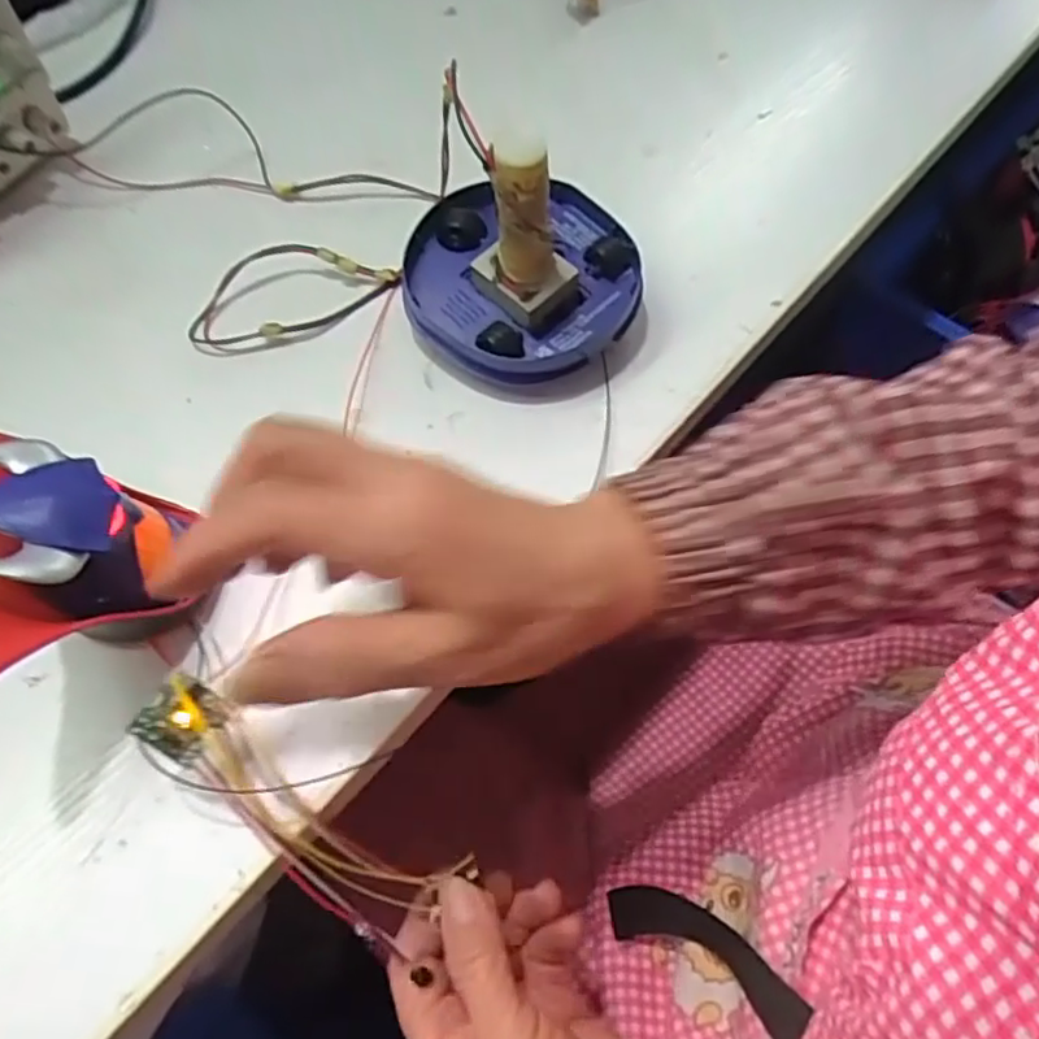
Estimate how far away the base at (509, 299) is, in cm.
35.3
